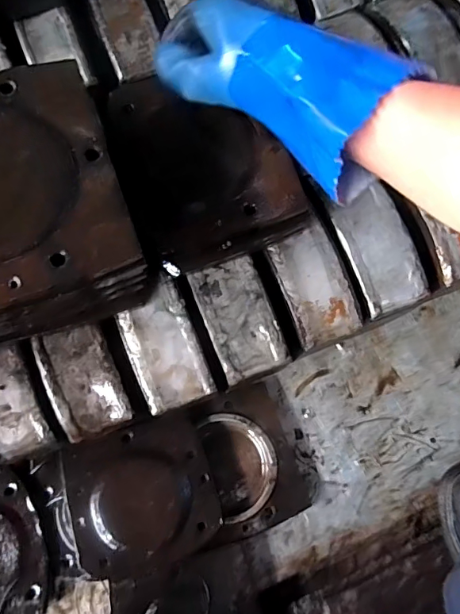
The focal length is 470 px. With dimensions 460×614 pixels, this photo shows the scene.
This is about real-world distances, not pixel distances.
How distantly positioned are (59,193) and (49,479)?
0.37 m

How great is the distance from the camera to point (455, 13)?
19.96 inches

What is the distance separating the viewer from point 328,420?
564mm

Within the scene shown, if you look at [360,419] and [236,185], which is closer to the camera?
[236,185]

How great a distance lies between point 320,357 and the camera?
0.59m

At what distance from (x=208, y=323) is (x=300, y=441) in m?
0.23

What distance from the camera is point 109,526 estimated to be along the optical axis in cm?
49.1

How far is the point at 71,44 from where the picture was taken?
48.5 centimetres

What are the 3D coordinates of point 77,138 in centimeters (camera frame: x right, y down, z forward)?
(-10.2, -11.3, 31.2)

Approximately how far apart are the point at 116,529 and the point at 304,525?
0.21 metres

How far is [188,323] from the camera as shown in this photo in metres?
0.41

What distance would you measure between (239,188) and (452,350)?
0.37 metres

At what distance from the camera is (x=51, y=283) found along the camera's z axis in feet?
0.95

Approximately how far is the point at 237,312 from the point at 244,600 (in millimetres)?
312

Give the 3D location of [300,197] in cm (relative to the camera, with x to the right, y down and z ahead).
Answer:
(5.8, -9.0, 38.6)

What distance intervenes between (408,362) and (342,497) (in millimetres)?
183

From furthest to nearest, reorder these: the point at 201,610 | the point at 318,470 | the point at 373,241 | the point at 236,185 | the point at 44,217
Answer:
the point at 318,470
the point at 201,610
the point at 373,241
the point at 236,185
the point at 44,217

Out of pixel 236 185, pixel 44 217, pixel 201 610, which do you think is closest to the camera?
pixel 44 217

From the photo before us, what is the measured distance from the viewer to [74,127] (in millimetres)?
314

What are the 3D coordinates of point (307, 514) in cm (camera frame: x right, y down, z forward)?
(8.8, 23.7, 53.1)

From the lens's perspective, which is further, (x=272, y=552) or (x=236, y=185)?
(x=272, y=552)

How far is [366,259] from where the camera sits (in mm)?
424

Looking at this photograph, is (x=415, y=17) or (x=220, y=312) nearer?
(x=220, y=312)
